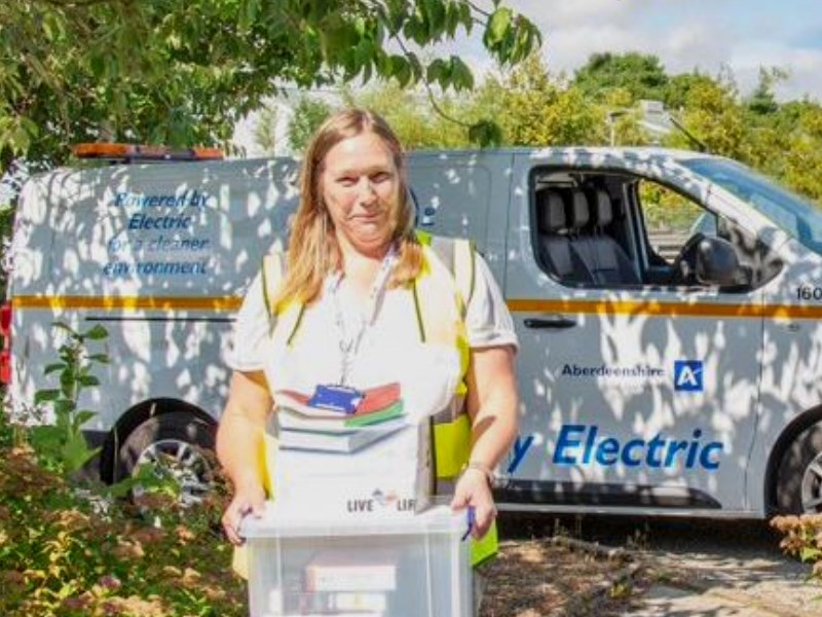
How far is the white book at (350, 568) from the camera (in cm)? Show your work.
Opposite edges: (305, 570), (396, 570)
Real size ≈ 16.3 cm
Apparent size = 396 - 305 = 91 px
Focal length ≈ 1560 px
Depth = focal length · real size / apparent size = 1560 · 16.3 / 91 = 279.4 cm
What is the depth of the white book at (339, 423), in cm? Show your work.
Opposite edges: (274, 422), (400, 423)
Real size ≈ 23.4 cm
Apparent size = √((400 - 274)² + (423 - 422)²) = 126 px
Depth = focal length · real size / apparent size = 1560 · 23.4 / 126 = 289.7 cm
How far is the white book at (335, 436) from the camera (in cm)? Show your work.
Opposite edges: (277, 436), (408, 427)
Real size ≈ 24.3 cm
Apparent size = √((408 - 277)² + (436 - 427)²) = 131 px
Depth = focal length · real size / apparent size = 1560 · 24.3 / 131 = 289.4 cm
